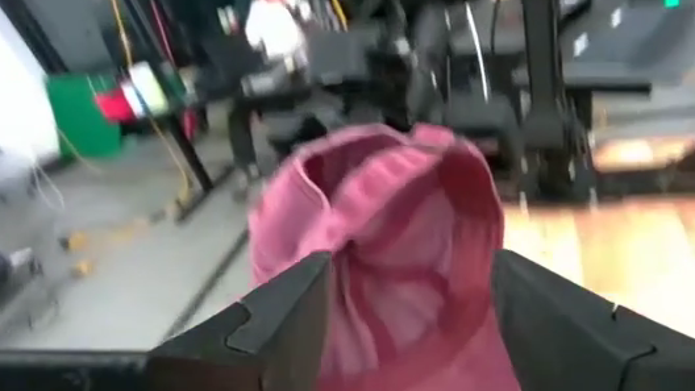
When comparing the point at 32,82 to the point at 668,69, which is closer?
the point at 668,69

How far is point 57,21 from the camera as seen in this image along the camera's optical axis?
371.4 centimetres

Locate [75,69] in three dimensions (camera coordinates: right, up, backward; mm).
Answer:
(-2472, 1151, -3972)

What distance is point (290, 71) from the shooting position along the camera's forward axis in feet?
7.732

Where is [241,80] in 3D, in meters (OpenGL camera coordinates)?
(-0.599, 0.651, -2.454)

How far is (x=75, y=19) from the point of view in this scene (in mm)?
3663

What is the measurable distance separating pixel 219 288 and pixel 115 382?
2350 millimetres

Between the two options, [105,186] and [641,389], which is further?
[105,186]

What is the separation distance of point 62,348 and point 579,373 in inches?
106.07

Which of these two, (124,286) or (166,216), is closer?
(124,286)

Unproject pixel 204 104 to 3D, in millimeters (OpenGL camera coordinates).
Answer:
(-810, 517, -2463)

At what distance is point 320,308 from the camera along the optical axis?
3.85 inches

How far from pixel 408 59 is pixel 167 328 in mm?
2140

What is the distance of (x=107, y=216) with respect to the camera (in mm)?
3412

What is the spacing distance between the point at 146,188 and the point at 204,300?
1858 millimetres

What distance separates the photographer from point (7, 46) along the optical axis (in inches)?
149.79

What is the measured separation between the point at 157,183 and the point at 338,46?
380.2cm

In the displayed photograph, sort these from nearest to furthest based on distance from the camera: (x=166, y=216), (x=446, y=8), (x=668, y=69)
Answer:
1. (x=446, y=8)
2. (x=668, y=69)
3. (x=166, y=216)

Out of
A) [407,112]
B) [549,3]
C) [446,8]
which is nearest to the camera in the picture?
[407,112]

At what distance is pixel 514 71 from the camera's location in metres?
1.056

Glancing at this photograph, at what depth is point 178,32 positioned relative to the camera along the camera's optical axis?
356.6 cm

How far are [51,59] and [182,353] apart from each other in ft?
15.882

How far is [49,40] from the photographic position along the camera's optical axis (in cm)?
382.2
